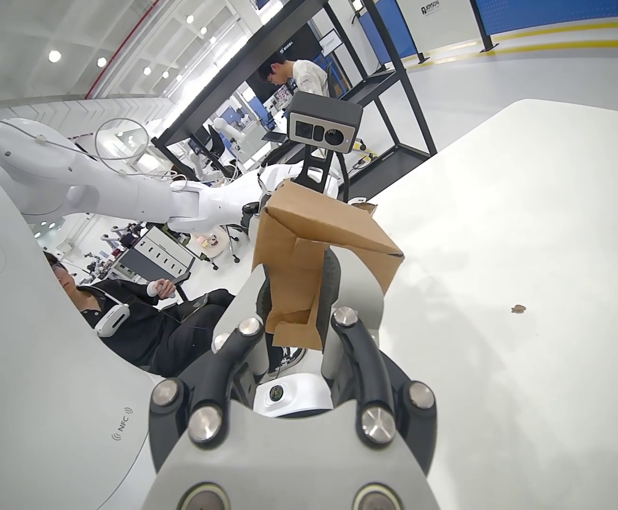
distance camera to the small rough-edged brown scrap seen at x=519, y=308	247 mm.
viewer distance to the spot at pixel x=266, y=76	1576 mm.
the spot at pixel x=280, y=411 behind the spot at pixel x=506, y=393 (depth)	401 mm.
